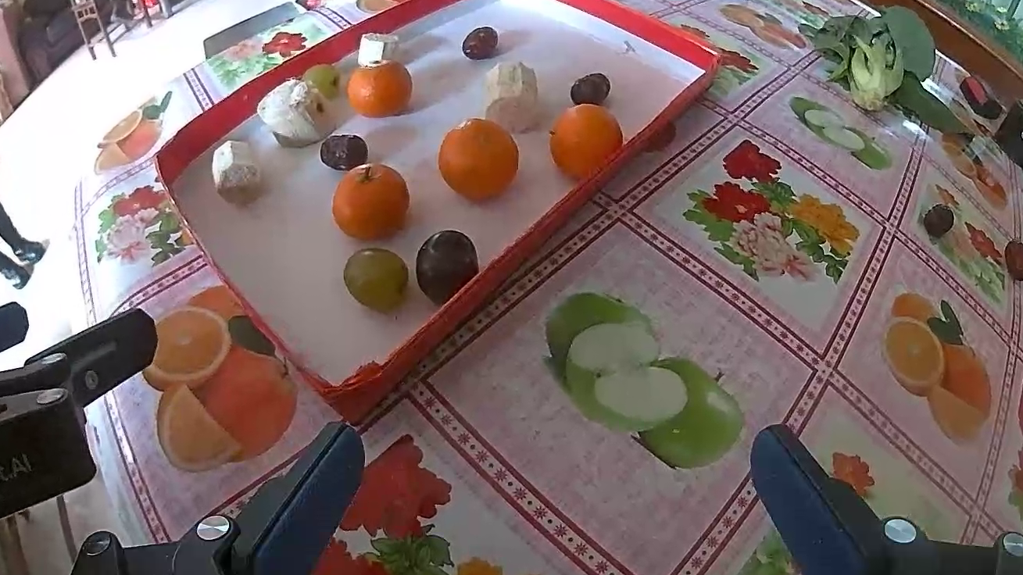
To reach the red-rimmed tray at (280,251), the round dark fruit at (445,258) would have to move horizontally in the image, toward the left.
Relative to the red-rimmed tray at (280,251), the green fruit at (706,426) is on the right in the image.
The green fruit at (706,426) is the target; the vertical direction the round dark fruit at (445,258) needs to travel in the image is down.
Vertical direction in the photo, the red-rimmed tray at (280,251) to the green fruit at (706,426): down.
